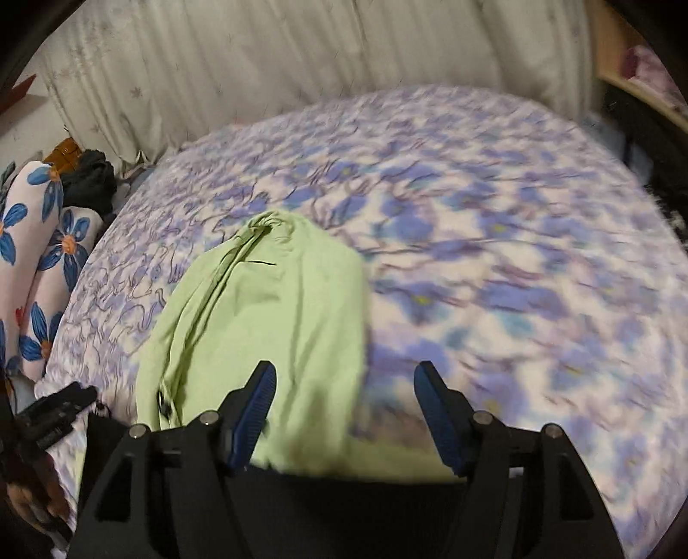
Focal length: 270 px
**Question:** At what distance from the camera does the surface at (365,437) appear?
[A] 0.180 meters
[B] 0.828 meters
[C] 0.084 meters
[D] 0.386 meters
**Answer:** A

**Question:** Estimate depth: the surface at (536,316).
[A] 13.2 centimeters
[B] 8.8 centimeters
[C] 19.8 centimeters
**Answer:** C

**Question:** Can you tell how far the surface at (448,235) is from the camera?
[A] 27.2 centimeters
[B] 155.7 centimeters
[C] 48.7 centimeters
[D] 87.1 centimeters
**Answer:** A

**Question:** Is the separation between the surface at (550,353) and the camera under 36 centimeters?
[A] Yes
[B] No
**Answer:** A

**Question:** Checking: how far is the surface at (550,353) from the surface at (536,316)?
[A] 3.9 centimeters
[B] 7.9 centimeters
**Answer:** A

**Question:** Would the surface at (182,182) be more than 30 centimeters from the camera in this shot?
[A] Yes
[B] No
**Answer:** A

